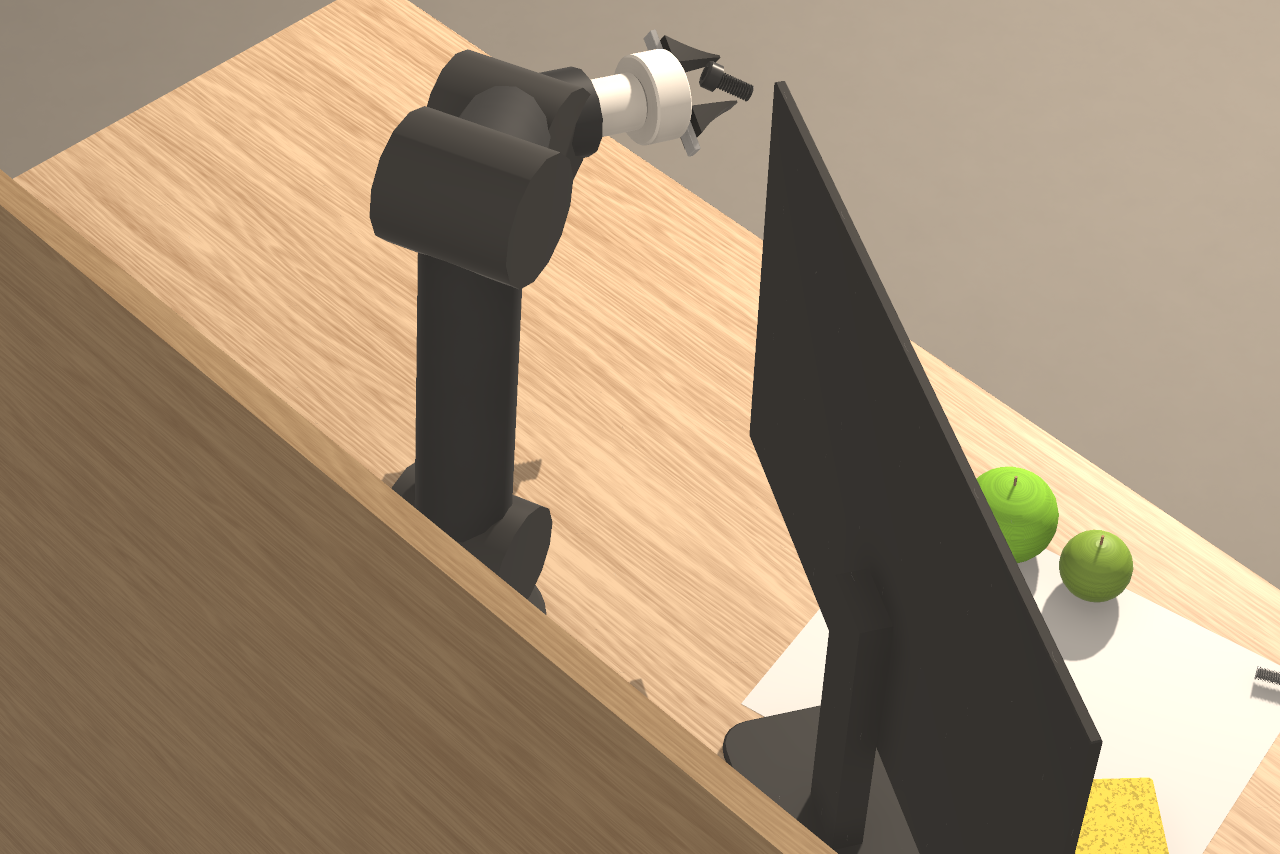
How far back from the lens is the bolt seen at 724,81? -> 2.26 meters
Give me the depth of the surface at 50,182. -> 2.53 meters
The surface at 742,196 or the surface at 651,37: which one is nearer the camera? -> The surface at 651,37
